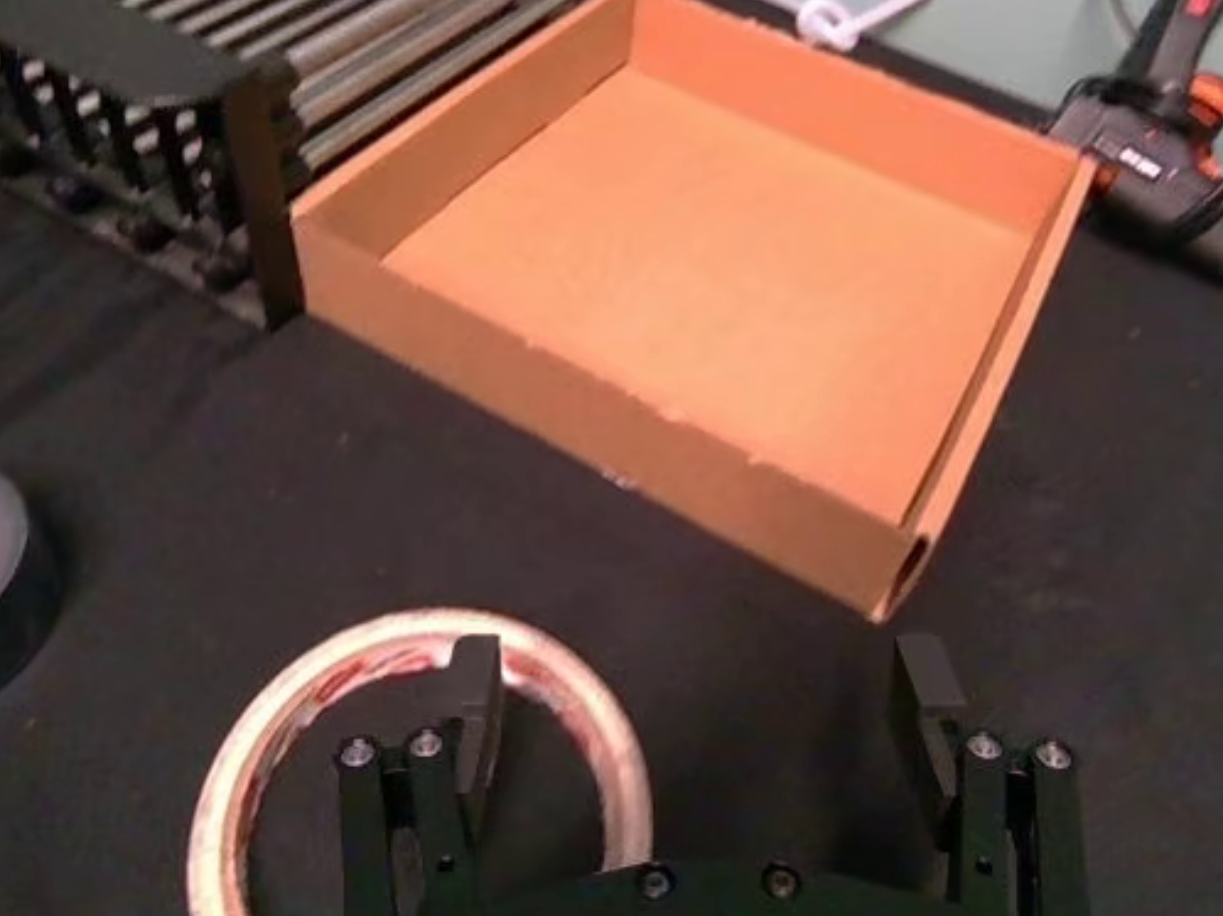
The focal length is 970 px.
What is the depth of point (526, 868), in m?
0.20
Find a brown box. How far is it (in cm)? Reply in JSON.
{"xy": [715, 256], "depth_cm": 34.6}
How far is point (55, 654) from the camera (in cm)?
22.0
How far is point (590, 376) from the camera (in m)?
0.25
